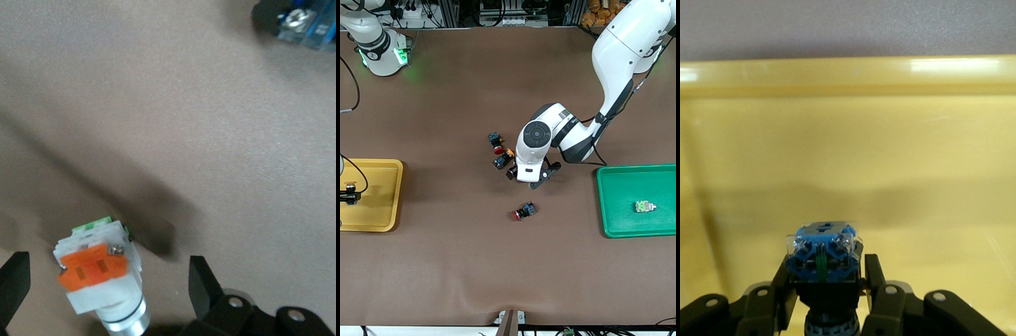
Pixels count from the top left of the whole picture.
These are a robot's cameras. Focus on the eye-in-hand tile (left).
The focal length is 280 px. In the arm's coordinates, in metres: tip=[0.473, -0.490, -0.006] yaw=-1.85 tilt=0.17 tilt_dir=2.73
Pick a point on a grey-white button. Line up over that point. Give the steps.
Grey-white button: pixel (101, 267)
Going straight down, the gripper lands at: (110, 272)
Offset right in the image ≈ -0.001 m
Offset up in the image ≈ 0.022 m
Image right, in the arm's axes = (cos(yaw), sin(yaw)) = (cos(-1.85), sin(-1.85)) = (-0.276, -0.961)
Image up, in the arm's axes = (-sin(yaw), cos(yaw)) = (0.961, -0.276)
Move = offset right × image right + offset up × image up = -0.001 × (-0.276, -0.961) + 0.022 × (0.961, -0.276) = (0.021, -0.005) m
New position = tip + move = (0.473, -0.490) + (0.021, -0.005) = (0.494, -0.495) m
Distance to move = √(0.021² + (-0.005)²) = 0.022 m
Lined up before moving (within 0.02 m)? 0.022 ≥ 0.02, so no
